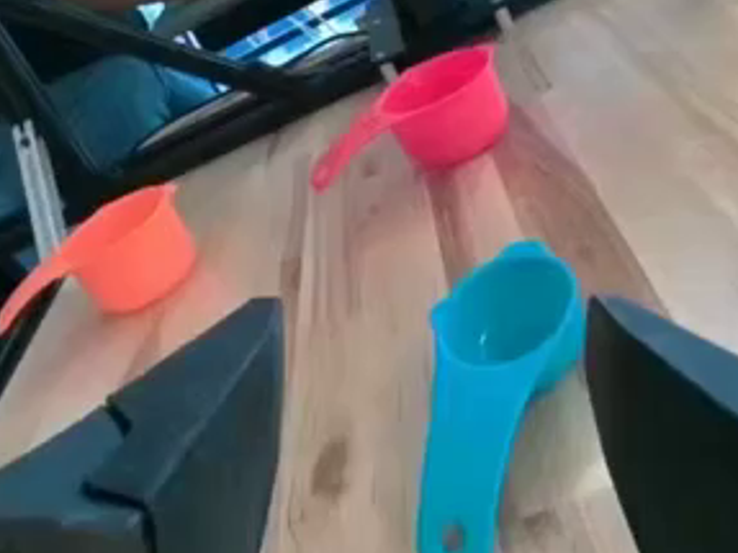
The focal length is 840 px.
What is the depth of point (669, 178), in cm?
41.3
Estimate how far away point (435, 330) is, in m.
0.34
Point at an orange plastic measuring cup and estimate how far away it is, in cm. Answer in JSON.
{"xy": [124, 253], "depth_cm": 54.4}
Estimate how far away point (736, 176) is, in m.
0.39
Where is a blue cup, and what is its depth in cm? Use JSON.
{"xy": [507, 322], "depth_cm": 35.1}
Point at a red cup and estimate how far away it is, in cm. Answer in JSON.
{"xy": [443, 106], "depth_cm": 49.8}
